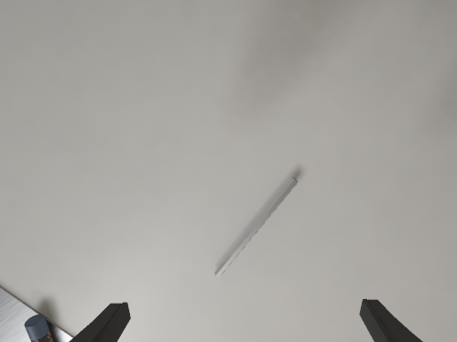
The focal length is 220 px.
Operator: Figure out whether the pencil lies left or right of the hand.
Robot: Left.
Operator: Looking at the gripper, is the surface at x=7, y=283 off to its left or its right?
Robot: Left.
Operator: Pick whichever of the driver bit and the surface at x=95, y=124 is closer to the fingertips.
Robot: The driver bit.
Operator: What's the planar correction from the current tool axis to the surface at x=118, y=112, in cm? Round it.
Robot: 7 centimeters left, then 8 centimeters up.
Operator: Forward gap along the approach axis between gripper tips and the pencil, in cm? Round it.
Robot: About 5 centimeters.
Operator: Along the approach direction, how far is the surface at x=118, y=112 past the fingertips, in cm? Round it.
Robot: About 5 centimeters.
